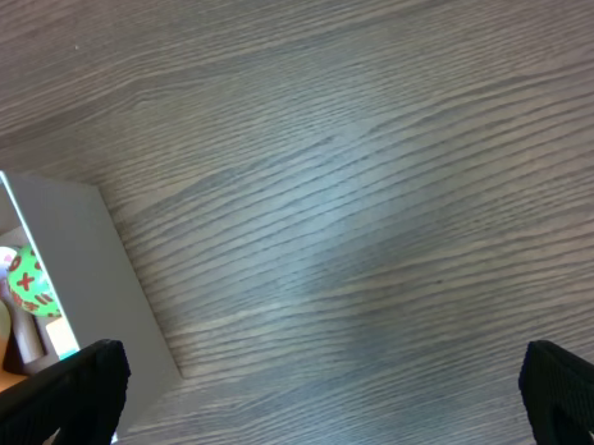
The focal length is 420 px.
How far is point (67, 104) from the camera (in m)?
0.371
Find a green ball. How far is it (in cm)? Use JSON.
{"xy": [32, 293], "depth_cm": 29.7}
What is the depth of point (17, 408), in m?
0.064
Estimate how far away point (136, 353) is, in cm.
30.8
